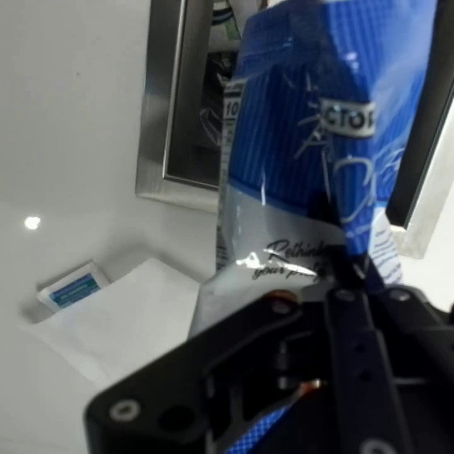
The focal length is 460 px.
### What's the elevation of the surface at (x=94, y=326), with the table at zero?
0.015 m

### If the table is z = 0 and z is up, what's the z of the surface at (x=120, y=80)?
0.000 m

